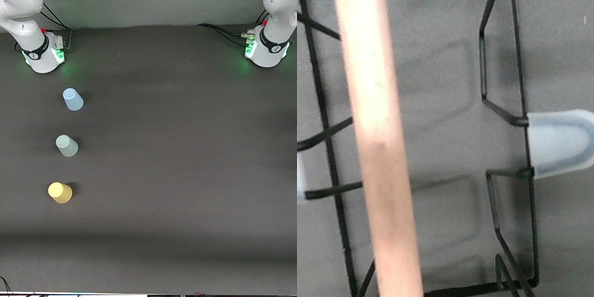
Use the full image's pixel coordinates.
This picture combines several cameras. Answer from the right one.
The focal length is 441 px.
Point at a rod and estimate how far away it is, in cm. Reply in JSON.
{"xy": [388, 196], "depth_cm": 12.4}
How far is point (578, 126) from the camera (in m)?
0.139
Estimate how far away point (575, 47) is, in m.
0.275
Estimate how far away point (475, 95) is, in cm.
28.5
